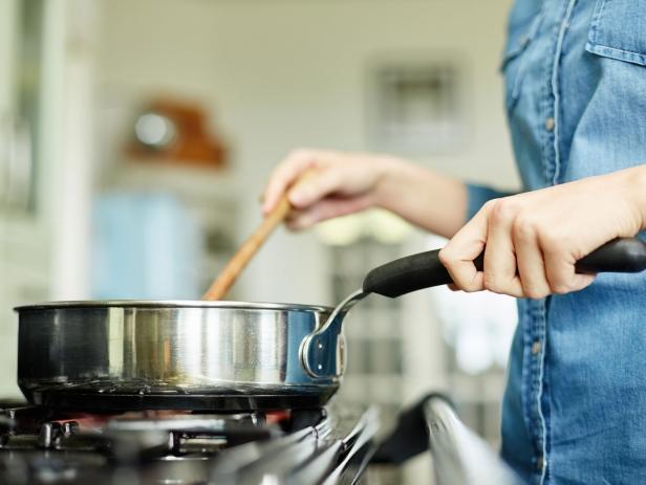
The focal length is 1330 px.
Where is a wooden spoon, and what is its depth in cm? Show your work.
Pixel: (250, 248)
Endpoints: (209, 300), (310, 171)
Size in the image = √((310 − 209)² + (300 − 171)²) = 164 px
Real size ≈ 15.6 cm
Distance from the camera = focal length × real size / size in the image = 1330 × 15.6 / 164 = 126.5 cm
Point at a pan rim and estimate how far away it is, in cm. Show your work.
Pixel: (171, 306)
Endpoints: (14, 309), (331, 309)
Size in the image = 331 − 14 = 317 px
Real size ≈ 24.2 cm
Distance from the camera = focal length × real size / size in the image = 1330 × 24.2 / 317 = 101.5 cm
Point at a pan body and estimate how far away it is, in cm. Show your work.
Pixel: (170, 354)
Endpoints: (19, 354), (340, 357)
Size in the image = √((340 − 19)² + (357 − 354)²) = 321 px
Real size ≈ 24.6 cm
Distance from the camera = focal length × real size / size in the image = 1330 × 24.6 / 321 = 101.9 cm
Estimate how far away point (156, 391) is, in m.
1.01
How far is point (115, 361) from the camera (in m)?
1.01
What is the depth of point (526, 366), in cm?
115.8
